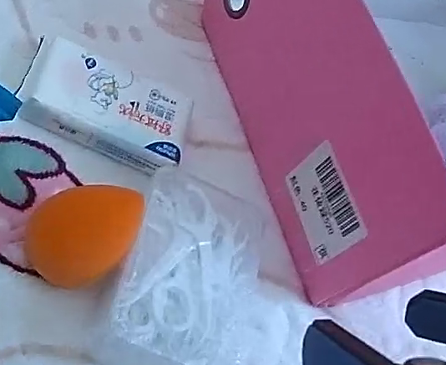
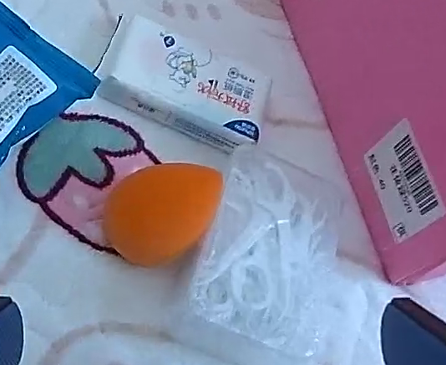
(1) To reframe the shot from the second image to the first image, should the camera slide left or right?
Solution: right
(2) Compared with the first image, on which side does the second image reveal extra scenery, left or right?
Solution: left
